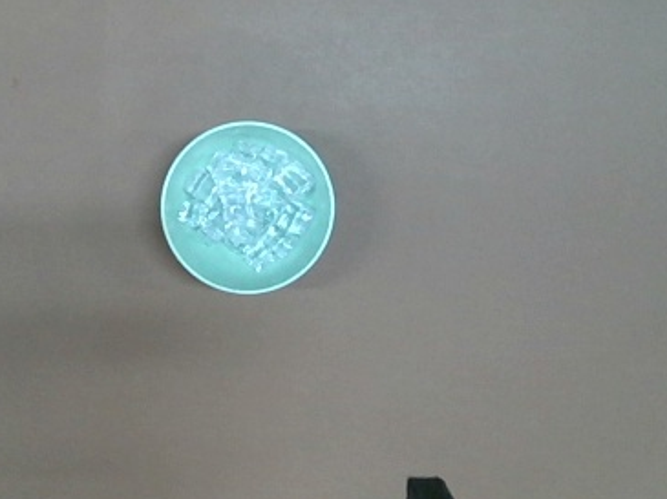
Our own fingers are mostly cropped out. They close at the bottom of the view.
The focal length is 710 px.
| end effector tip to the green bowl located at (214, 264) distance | 41.6cm |
